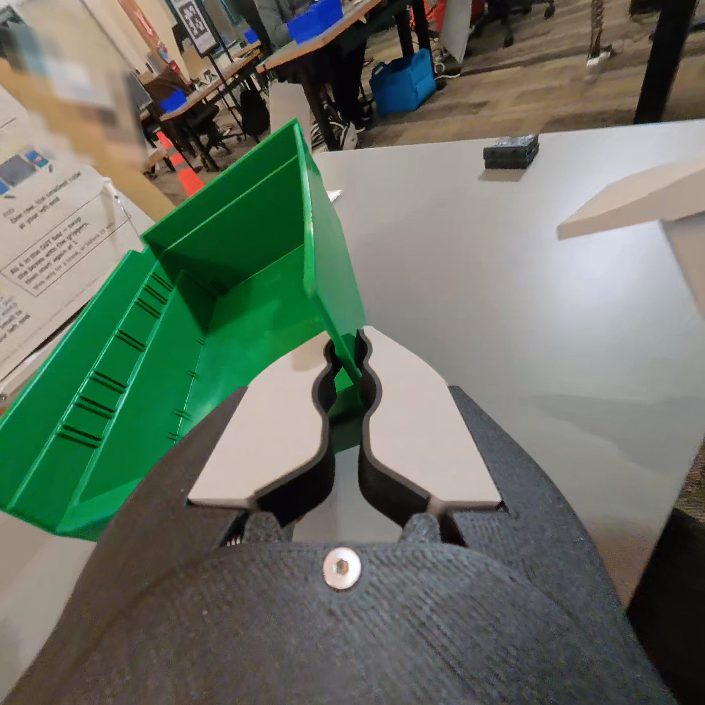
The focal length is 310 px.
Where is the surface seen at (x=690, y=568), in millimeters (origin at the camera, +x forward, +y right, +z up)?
(223, 240, -154)

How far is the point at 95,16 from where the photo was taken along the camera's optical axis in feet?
16.429

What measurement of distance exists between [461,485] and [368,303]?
0.320m

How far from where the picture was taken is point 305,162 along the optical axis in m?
0.195

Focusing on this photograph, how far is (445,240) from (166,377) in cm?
34.0

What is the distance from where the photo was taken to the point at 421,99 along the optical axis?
8.119 ft

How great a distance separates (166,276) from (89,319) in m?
0.101

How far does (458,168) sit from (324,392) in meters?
0.494

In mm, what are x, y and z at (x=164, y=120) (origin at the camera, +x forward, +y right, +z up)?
(3524, -2119, 2620)

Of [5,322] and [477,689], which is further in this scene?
[5,322]

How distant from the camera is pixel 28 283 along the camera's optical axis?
0.307m

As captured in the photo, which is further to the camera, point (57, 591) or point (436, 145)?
point (436, 145)

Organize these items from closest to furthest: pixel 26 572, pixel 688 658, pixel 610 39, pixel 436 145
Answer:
pixel 688 658 < pixel 26 572 < pixel 436 145 < pixel 610 39

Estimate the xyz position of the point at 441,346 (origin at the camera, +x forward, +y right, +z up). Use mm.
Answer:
(300, 86, 5)

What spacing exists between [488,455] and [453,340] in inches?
9.39

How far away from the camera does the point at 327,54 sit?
6.210 ft

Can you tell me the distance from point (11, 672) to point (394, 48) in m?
5.228

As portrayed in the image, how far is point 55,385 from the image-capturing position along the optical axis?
0.196 m

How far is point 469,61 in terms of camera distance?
264.5cm

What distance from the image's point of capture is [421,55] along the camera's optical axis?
7.693ft

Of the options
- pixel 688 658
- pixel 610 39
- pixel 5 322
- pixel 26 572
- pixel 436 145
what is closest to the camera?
pixel 688 658

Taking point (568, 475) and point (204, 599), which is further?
point (568, 475)

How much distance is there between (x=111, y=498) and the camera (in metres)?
0.159
